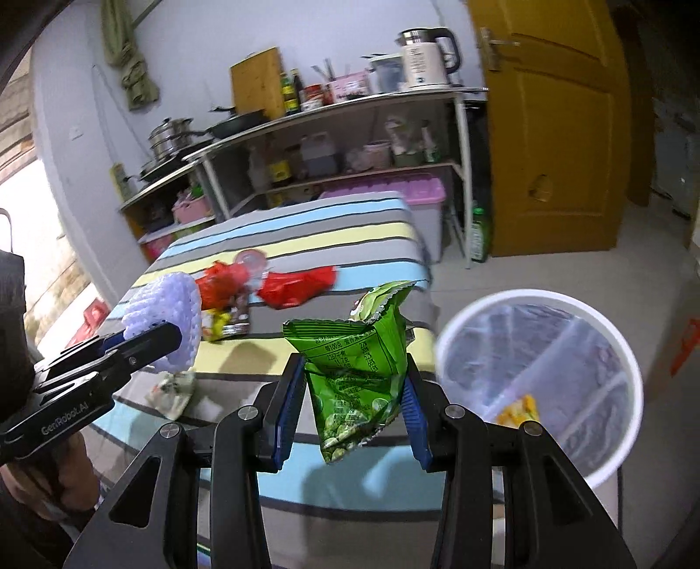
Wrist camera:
- point column 442, row 93 depth value: 0.65 m
- distance camera to point column 416, row 331: 0.22 m
- estimated depth of point column 448, row 418: 0.07 m
- point column 320, row 178 camera depth: 1.18 m
- point column 187, row 374 vs point column 156, row 118 nearer camera: Point column 187, row 374
- estimated depth of point column 299, row 154: 1.18 m
- Euclidean point column 320, row 178–point column 187, row 374: 1.15 m
